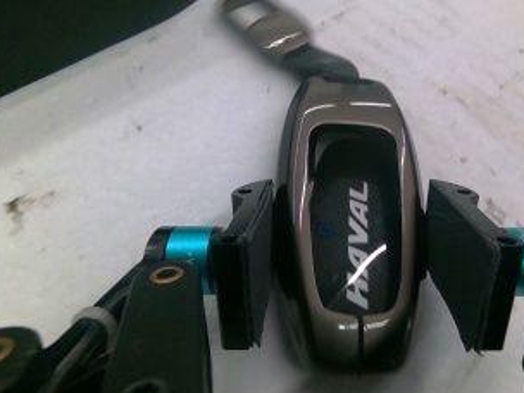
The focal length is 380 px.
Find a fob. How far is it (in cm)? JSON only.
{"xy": [349, 216], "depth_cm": 9.3}
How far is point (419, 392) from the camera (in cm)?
9.8
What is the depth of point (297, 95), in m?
0.109
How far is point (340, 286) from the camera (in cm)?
8.6
